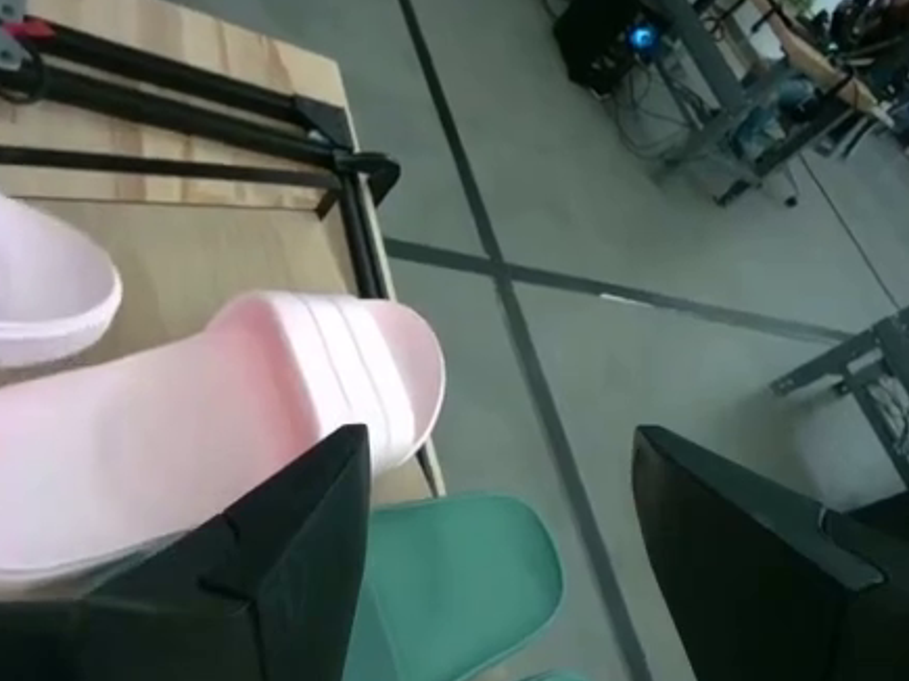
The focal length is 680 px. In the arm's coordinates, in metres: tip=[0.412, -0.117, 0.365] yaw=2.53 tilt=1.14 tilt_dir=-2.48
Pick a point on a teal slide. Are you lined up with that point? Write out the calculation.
Teal slide: at (458, 571)
Where the gripper would land if lowered straight down: below the image
Error right in the image ~ 0.114 m
Error up in the image ~ 0.065 m
Image right, in the arm's axes = (cos(yaw), sin(yaw)) = (cos(2.53), sin(2.53)) = (-0.819, 0.574)
Image up, in the arm's axes = (-sin(yaw), cos(yaw)) = (-0.574, -0.819)
Move = error right * image right + error up * image up = 0.114 * (-0.819, 0.574) + 0.065 * (-0.574, -0.819) = (-0.131, 0.012) m
Target = tip + move = (0.412, -0.117) + (-0.131, 0.012) = (0.281, -0.105) m
Distance to move = sqrt((-0.131)**2 + 0.012**2) = 0.132 m
Lined up (within 0.02 m)? 0.132 >= 0.02, so no
